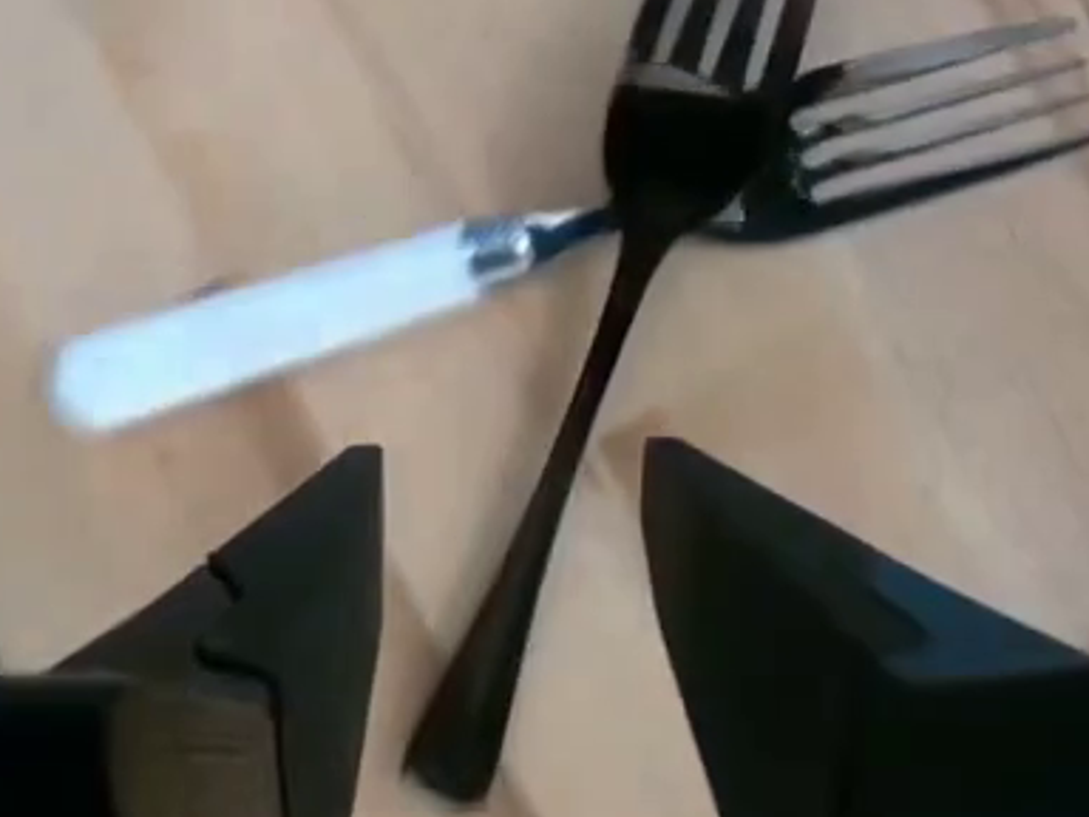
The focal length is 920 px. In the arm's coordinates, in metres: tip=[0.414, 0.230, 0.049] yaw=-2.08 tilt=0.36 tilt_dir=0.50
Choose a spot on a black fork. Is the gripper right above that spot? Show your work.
Black fork: at (594, 373)
Where the gripper would land: (578, 394)
Offset right in the picture: about 0.003 m
Offset up in the picture: about 0.004 m
Picture right, in the arm's axes = (cos(yaw), sin(yaw)) = (cos(-2.08), sin(-2.08)) = (-0.487, -0.873)
Picture up, in the arm's axes = (-sin(yaw), cos(yaw)) = (0.873, -0.487)
Move = offset right * picture right + offset up * picture up = 0.003 * (-0.487, -0.873) + 0.004 * (0.873, -0.487) = (0.002, -0.005) m
Goal = tip + move = (0.414, 0.230) + (0.002, -0.005) = (0.416, 0.225) m
Distance to move = sqrt(0.002^2 + (-0.005)^2) = 0.005 m
Lined up (within 0.02 m)? 0.005 < 0.02, so yes
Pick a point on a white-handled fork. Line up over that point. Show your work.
White-handled fork: at (330, 307)
Where the gripper would land: (578, 394)
Offset right in the picture: about -0.043 m
Offset up in the picture: about 0.013 m
Picture right, in the arm's axes = (cos(yaw), sin(yaw)) = (cos(-2.08), sin(-2.08)) = (-0.487, -0.873)
Picture up, in the arm's axes = (-sin(yaw), cos(yaw)) = (0.873, -0.487)
Move = offset right * picture right + offset up * picture up = -0.043 * (-0.487, -0.873) + 0.013 * (0.873, -0.487) = (0.032, 0.031) m
Goal = tip + move = (0.414, 0.230) + (0.032, 0.031) = (0.446, 0.261) m
Distance to move = sqrt(0.032^2 + 0.031^2) = 0.045 m
Lined up before moving (within 0.02 m)? 0.045 >= 0.02, so no
